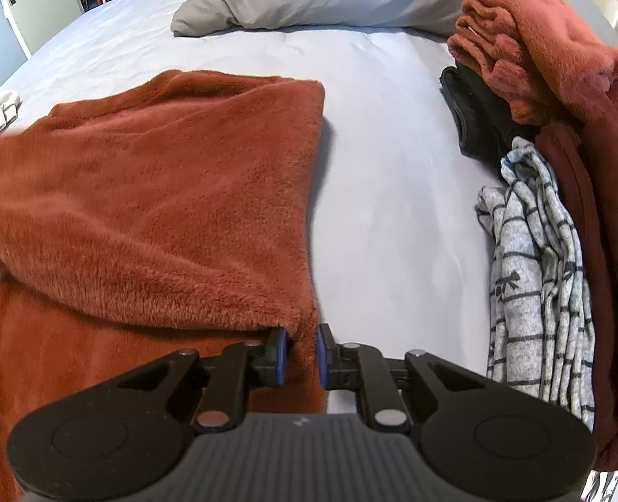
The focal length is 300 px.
So how much further back is the grey pillow at (308, 7) than pixel (68, 238), then? (Unit: millimeters) Digits only. -> 198
What's the spatial distance between the grey pillow at (308, 7) and pixel (328, 64)? (Unit: millimeters) Digits only. -> 138
What distance separates pixel (142, 216) from pixel (68, 238)? (Unit: millimeters) Digits only. -> 51
How far from the camera would you say pixel (235, 366) is? (Unit: millimeters) Digits only. -> 79
Can you tell me which is farther away, pixel (142, 216) or pixel (356, 124)? -> pixel (356, 124)
